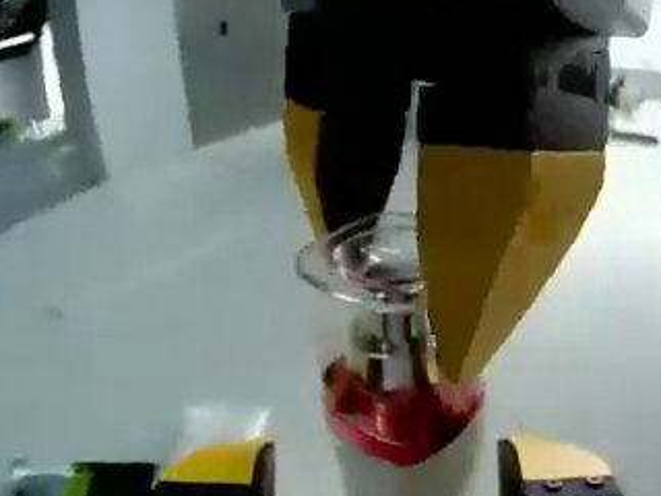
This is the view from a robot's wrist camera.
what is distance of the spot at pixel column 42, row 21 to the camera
3.05 meters.

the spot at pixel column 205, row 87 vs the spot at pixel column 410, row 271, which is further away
The spot at pixel column 205, row 87.

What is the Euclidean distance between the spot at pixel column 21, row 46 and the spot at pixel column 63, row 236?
4.15 meters.

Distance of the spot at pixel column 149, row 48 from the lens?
2.34 meters.

